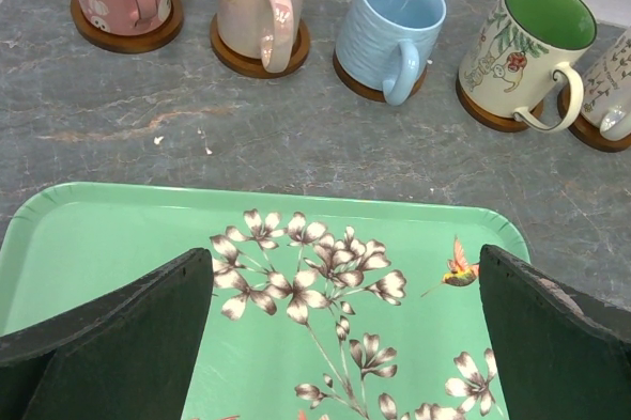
Input: Along the gripper's pointing direction, how far is the fingertip plane from the brown wooden coaster at (123, 44) (mm)? Just the number.
Output: 336
Input: Do I correct left or right to get aligned with the green tray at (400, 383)?
Output: right
Input: How far left or right should I steer the arm to line up with the brown wooden coaster at (123, 44) (mm)? Just the number. Count left as positive.
Output: +223
Input: How far does the hand need to go straight ahead to be even with the green tray (mm)? Just the number.
Output: 43
